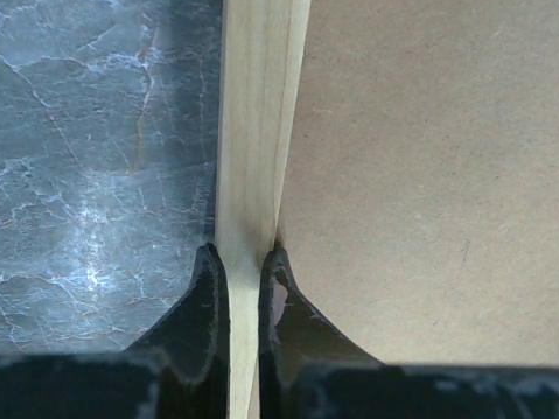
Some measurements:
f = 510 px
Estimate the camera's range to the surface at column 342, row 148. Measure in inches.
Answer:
5.3 inches
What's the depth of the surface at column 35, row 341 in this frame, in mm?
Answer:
181 millimetres
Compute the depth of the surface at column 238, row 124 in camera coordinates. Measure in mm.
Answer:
121 millimetres
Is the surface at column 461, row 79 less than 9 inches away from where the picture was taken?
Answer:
yes
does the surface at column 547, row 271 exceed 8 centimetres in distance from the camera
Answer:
yes
